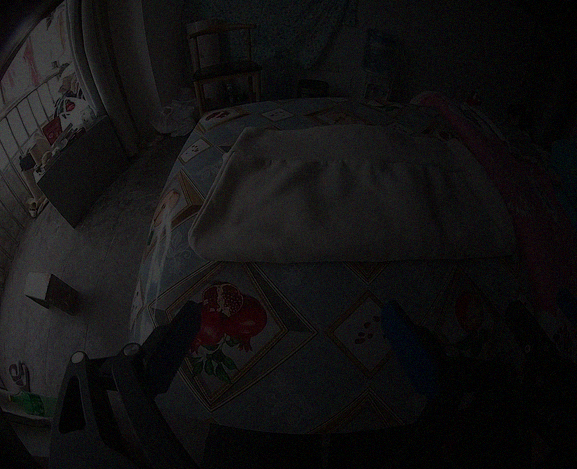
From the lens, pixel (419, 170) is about 27.5 centimeters away.
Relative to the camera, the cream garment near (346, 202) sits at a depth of 25.4 centimeters.
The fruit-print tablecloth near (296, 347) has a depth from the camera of 18.9 centimeters.
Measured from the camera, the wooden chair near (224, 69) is 96.9 centimeters away.
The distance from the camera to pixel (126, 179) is 101.1 centimeters.
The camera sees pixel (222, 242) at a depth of 22.0 centimeters.
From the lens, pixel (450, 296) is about 21.5 centimeters away.
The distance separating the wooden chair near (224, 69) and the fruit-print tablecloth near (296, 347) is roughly 141.8 centimeters.
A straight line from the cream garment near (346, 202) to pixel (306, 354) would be 17.4 centimeters long.
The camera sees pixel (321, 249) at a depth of 21.8 centimeters.
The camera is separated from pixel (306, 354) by 18.5 centimeters.
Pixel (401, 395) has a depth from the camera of 15.9 centimeters.
